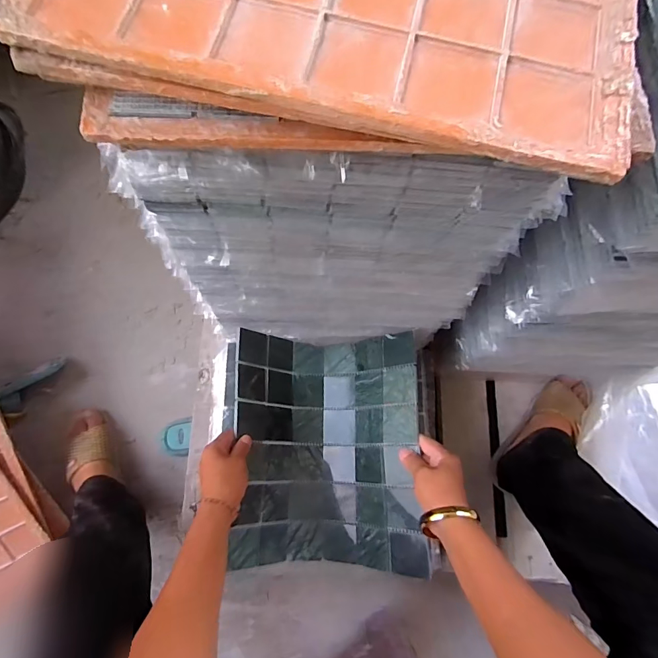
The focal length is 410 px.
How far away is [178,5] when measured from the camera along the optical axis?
0.23 m

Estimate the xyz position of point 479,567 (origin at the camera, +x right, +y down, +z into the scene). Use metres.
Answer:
(0.140, 0.227, 0.400)

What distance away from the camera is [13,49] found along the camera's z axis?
0.22m

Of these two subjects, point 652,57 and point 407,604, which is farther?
point 407,604

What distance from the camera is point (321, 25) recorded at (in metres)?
0.23

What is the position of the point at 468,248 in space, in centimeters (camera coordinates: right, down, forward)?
(12.2, -7.1, 38.2)

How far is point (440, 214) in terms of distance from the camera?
13.23 inches

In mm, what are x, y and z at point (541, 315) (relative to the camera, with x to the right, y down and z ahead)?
(223, -14, 460)

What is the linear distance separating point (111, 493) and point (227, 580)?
0.868 ft

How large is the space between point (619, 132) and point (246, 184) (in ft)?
0.73

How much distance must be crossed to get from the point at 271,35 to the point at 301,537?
56.7 centimetres

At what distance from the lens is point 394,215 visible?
1.117 ft

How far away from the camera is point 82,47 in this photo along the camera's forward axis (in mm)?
214

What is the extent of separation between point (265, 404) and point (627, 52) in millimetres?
492

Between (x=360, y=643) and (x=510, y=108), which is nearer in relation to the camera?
(x=510, y=108)

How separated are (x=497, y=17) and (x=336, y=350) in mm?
463

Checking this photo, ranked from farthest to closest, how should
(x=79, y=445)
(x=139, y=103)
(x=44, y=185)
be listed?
1. (x=44, y=185)
2. (x=79, y=445)
3. (x=139, y=103)

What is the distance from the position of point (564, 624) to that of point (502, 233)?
1.071ft

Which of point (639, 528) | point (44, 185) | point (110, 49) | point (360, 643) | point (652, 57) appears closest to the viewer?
point (110, 49)

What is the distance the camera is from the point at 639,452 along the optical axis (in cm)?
73.3

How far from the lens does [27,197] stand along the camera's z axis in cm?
87.6

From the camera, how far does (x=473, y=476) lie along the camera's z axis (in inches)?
27.86
